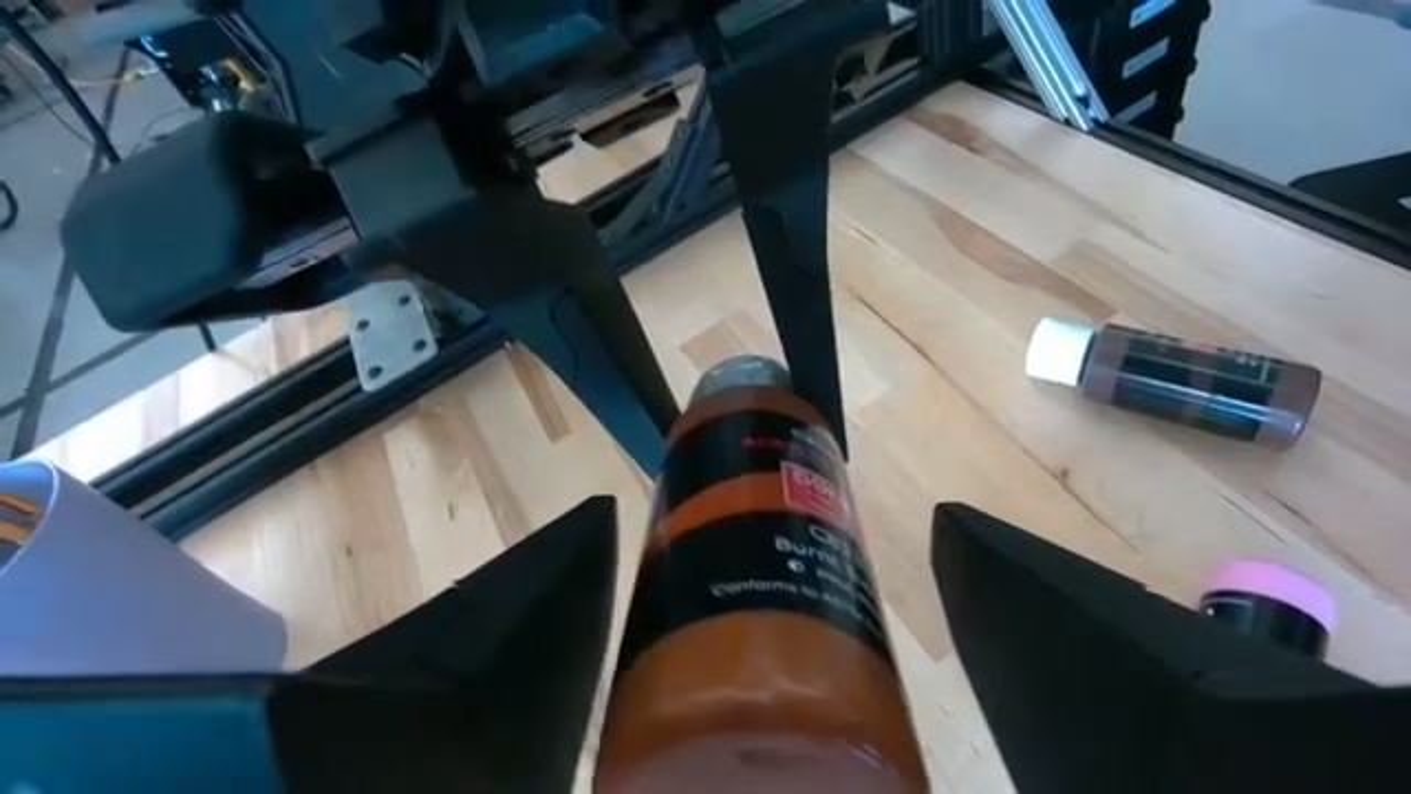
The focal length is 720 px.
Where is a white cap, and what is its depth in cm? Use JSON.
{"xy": [1061, 340], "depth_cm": 30.5}
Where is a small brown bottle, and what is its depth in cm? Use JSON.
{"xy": [1242, 395], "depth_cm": 26.6}
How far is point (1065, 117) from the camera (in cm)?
43.2
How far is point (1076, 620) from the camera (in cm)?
7.1
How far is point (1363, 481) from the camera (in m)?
0.261
